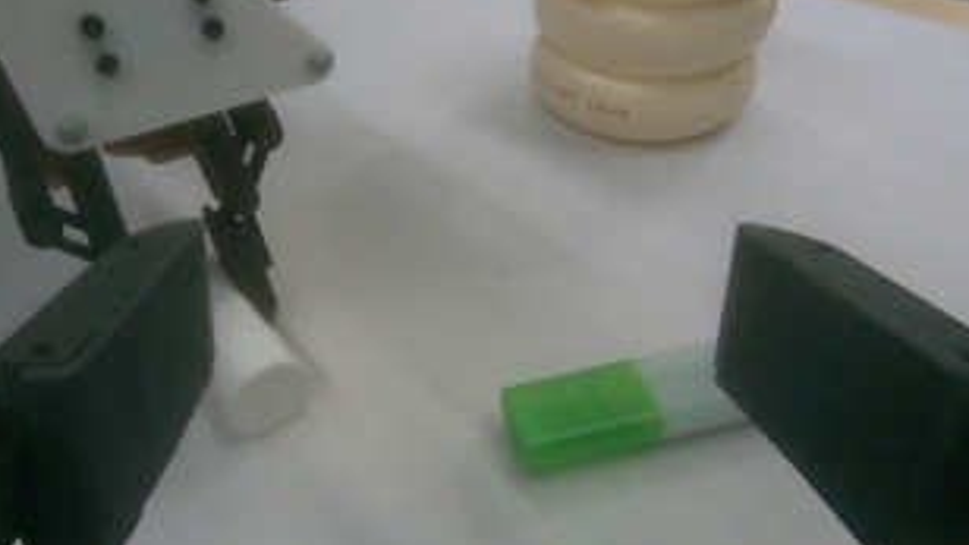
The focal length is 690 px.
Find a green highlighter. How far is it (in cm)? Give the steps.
Location: (618, 407)
Opposite edges: (612, 362), (632, 452)
Apparent span = √((632 − 612)² + (452 − 362)²) = 92 px
Real span ≈ 2.5 cm
Depth = focal length × real span ÷ apparent span = 690 × 2.5 ÷ 92 = 18.8 cm
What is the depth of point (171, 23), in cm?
16.0
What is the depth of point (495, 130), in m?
0.32
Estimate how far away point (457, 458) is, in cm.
19.8
